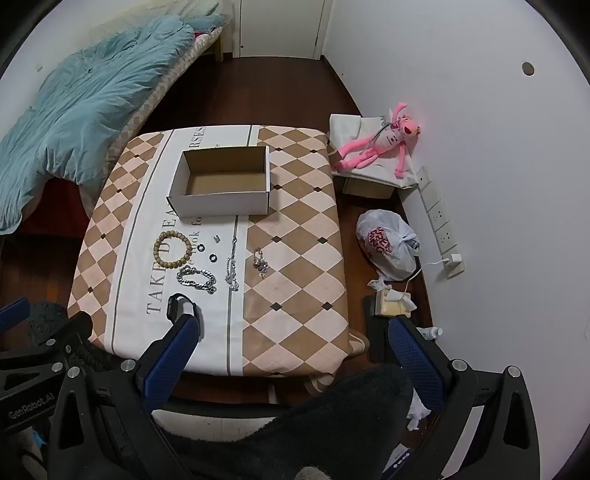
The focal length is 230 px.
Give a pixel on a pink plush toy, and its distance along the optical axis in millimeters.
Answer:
(379,146), 858 millimeters

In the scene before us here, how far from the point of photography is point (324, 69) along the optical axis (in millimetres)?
1717

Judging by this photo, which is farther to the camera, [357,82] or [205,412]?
[357,82]

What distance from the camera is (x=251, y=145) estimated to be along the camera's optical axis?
0.504 metres

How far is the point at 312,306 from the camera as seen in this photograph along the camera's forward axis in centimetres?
36.6

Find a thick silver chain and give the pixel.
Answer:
[197, 280]

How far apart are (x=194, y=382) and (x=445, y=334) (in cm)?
91.3

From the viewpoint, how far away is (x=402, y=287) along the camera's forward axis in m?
0.858

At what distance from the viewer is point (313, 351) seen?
1.105ft

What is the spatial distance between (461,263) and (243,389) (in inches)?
33.05

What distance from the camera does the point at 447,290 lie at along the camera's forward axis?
26.57 inches

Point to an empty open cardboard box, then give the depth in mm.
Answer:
[223,185], 443 mm

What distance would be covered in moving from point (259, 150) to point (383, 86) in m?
1.001

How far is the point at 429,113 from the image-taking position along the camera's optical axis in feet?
2.121

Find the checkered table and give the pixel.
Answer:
(302,259)

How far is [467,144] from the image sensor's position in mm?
507

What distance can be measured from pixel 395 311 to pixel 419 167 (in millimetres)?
580

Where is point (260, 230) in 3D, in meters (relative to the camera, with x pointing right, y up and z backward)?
(-0.059, 0.037, -0.413)

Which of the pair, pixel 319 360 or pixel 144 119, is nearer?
pixel 319 360

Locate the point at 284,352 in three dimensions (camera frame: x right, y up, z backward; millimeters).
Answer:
(-13, -158, -332)

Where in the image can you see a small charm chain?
(260,263)

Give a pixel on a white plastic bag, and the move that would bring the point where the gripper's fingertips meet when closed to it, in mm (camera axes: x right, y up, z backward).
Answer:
(390, 247), offset (337, 47, -610)

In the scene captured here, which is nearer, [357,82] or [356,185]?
[356,185]
